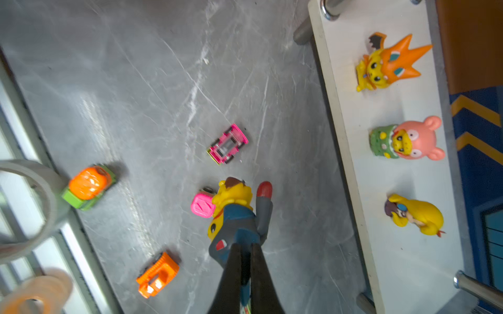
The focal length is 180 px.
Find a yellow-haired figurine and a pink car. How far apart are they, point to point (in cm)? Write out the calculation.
Yellow-haired figurine: at (420, 213), depth: about 21.5 cm
Pink car: at (233, 140), depth: about 22.1 cm
Offset across the image: about 24.4 cm
Depth offset = 22.1 - 21.5 = 0.6 cm
Total distance = sqrt(offset across the image^2 + depth offset^2) = sqrt(24.4^2 + 0.6^2) = 24.4 cm
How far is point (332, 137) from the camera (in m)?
0.304
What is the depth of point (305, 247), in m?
0.296
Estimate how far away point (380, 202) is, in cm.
25.3
